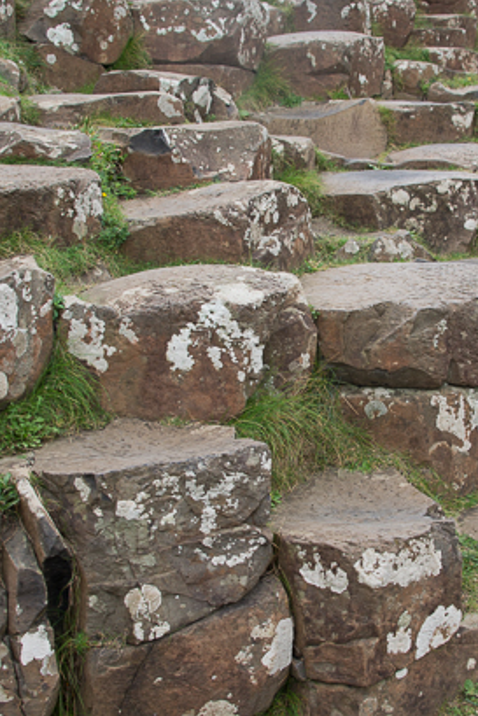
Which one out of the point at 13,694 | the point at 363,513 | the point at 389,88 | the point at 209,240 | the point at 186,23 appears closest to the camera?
the point at 13,694

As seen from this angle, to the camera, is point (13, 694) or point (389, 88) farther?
point (389, 88)

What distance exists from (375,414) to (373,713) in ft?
4.23

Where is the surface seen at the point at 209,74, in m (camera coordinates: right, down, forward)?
(-0.21, -2.01, 6.55)

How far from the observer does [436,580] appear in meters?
3.37

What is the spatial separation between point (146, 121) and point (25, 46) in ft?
4.27

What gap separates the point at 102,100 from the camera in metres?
5.54

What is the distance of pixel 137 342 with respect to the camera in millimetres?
3623

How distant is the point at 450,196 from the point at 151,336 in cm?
263

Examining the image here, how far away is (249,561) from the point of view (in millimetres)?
3288

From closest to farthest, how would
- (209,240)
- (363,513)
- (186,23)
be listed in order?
(363,513) → (209,240) → (186,23)

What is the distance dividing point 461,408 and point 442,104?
388 centimetres

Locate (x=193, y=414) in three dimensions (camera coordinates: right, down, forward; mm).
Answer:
(-176, 220, 3661)

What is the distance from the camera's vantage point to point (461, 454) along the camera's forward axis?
411 centimetres

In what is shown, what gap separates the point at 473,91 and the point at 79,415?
208 inches

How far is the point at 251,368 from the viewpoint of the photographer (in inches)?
148

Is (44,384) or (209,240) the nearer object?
(44,384)

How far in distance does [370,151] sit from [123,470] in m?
4.48

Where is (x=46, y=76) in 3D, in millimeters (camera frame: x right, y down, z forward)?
(-1266, -1867, 6216)

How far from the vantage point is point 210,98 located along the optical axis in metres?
5.90

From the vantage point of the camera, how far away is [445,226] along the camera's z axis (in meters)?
5.52

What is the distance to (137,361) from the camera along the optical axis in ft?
11.9

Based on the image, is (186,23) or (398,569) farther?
(186,23)
